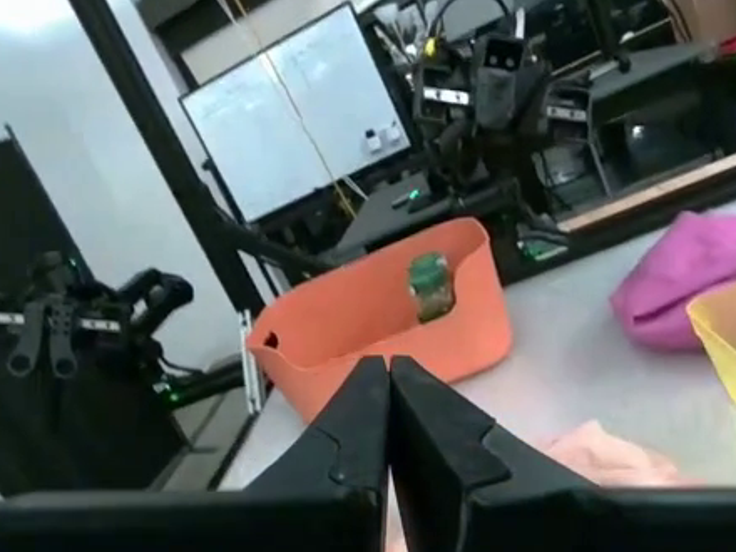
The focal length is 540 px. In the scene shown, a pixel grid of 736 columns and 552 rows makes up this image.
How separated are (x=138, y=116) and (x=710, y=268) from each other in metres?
0.67

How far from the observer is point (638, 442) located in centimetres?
37.5

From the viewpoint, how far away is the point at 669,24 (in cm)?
232.0

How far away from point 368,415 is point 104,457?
2838 mm

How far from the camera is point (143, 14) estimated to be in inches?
144.75

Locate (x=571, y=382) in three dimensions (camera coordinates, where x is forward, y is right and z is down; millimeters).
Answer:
(475, 173, 91)

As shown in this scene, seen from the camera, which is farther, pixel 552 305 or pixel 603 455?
pixel 552 305

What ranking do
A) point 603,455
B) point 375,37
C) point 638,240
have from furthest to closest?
1. point 375,37
2. point 638,240
3. point 603,455

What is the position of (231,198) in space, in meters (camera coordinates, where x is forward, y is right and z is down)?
(3.705, -0.940, -0.532)

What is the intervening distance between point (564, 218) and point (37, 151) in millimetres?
2556

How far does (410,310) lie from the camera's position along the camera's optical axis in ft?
2.28

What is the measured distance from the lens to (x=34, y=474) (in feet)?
6.99

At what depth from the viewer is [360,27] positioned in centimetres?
332.1

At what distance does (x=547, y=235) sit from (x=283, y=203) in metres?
3.02

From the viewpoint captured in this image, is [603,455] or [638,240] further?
[638,240]

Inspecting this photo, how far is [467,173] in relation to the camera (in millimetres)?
682

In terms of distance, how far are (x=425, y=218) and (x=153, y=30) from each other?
3487mm

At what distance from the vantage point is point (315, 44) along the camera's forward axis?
11.122 ft

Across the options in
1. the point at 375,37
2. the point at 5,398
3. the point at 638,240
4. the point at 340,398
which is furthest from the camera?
the point at 375,37

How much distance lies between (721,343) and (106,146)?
3.02 metres

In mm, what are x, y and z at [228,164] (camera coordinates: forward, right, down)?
(3639, -946, -747)

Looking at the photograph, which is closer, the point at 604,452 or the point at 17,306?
the point at 604,452

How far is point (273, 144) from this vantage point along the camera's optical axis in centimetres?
355.2
